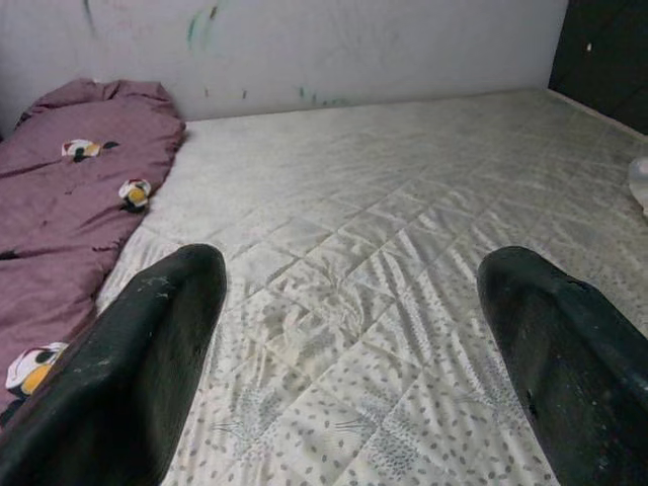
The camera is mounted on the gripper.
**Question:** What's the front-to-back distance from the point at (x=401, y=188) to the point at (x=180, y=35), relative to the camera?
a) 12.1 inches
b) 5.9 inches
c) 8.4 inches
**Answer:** a) 12.1 inches

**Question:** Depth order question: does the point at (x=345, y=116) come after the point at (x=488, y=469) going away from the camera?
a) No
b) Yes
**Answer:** b) Yes

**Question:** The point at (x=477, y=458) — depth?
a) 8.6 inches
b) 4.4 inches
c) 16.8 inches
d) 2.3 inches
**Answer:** c) 16.8 inches

